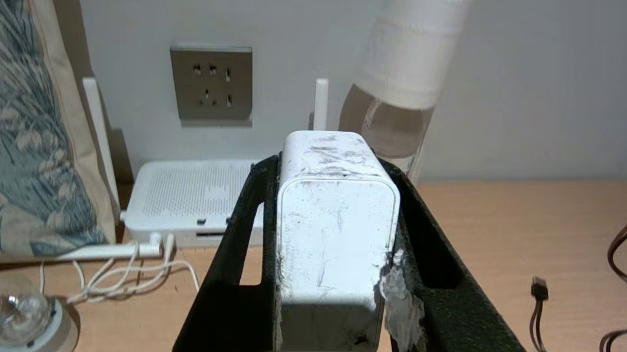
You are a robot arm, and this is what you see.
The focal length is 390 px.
Input: How far does the surface at (x=397, y=254) lie from the point of view of this shot?
Output: From where the picture was taken, the surface at (x=397, y=254) is about 10 cm away.
Input: How far does the surface at (x=191, y=51) lie from the point of view of this shot?
Output: From where the picture was taken, the surface at (x=191, y=51) is about 43 cm away.
Input: How far does the surface at (x=141, y=202) lie from the point of view of this shot?
Output: From where the picture was taken, the surface at (x=141, y=202) is about 47 cm away.
Input: How far does the surface at (x=453, y=25) lie from the point of view of this shot?
Output: From where the picture was taken, the surface at (x=453, y=25) is about 35 cm away.
Input: How far does the surface at (x=363, y=294) lie from the point of view of this shot?
Output: From where the picture was taken, the surface at (x=363, y=294) is about 10 cm away.
Input: How far does the surface at (x=215, y=198) lie from the point of view of this shot?
Output: From where the picture was taken, the surface at (x=215, y=198) is about 48 cm away.
Input: Could you tell me how far apart the surface at (x=363, y=294) and the surface at (x=345, y=192) really are?
Output: The surface at (x=345, y=192) lies at a distance from the surface at (x=363, y=294) of about 3 cm.
